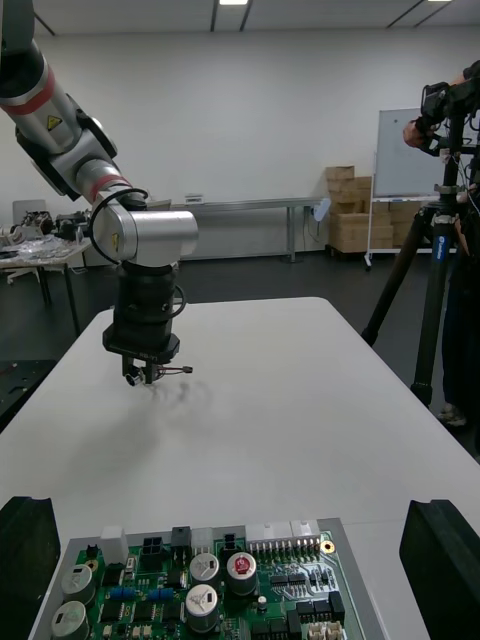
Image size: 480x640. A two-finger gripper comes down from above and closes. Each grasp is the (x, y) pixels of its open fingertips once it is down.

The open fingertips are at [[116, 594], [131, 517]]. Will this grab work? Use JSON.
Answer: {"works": true}

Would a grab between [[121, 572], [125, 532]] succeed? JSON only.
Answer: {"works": true}

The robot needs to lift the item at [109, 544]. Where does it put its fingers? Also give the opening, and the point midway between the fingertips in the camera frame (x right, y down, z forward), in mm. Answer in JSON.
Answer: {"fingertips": [[81, 589], [148, 524]], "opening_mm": 56, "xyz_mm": [-77, 154, 256]}

